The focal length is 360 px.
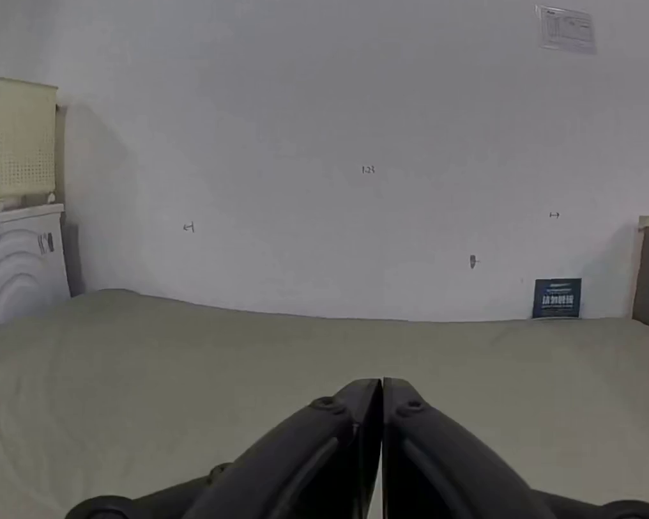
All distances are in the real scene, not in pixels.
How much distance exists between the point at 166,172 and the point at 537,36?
4.463ft

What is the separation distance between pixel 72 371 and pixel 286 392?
20.91 inches

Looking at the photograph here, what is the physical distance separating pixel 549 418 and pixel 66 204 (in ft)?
6.056

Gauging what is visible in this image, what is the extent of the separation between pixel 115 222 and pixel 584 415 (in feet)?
5.246

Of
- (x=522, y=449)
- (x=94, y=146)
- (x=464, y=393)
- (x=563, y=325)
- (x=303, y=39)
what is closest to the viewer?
(x=522, y=449)

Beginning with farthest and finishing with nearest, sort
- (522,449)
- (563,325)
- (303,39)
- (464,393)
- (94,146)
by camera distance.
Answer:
(94,146)
(303,39)
(563,325)
(464,393)
(522,449)

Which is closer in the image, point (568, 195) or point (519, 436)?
point (519, 436)

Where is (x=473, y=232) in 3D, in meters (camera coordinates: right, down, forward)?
(0.457, -0.080, 1.055)

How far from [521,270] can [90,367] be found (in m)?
1.257

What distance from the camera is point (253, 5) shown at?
103.1 cm

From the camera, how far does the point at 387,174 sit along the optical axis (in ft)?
3.519

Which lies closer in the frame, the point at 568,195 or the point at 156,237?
the point at 568,195

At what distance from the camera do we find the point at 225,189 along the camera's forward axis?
1190mm

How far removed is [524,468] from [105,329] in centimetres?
110.9

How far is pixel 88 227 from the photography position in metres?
1.364

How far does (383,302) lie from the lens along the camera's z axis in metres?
1.156

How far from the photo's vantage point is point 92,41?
3.913ft

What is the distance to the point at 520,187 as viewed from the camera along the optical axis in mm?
996

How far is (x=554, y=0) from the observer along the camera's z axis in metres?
0.822

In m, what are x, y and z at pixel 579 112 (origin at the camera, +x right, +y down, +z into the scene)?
(0.809, -0.463, 0.897)

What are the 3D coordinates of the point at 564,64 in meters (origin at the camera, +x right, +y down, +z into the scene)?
(0.758, -0.622, 0.873)

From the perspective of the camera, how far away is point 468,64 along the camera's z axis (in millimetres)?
946

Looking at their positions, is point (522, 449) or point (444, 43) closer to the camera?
point (522, 449)
